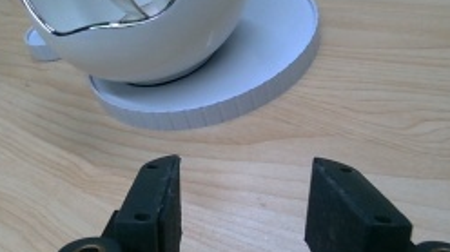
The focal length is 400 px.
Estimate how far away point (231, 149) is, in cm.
22.0
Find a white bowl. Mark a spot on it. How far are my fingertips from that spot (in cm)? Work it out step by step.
Where the fingertips would meet: pixel (244, 205), depth ≈ 11.2 cm
White bowl: pixel (142, 46), depth ≈ 20.3 cm
Forward = object depth - fingertip depth = 20.3 - 11.2 = 9.1 cm
Right of the fingertips ≈ -4.5 cm
Down from the fingertips ≈ -7.6 cm
Total distance = √(forward² + right² + down²) = √(9.1² + (-4.5)² + (-7.6)²) = 12.7 cm
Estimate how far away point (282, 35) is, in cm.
25.6
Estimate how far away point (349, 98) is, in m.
0.224
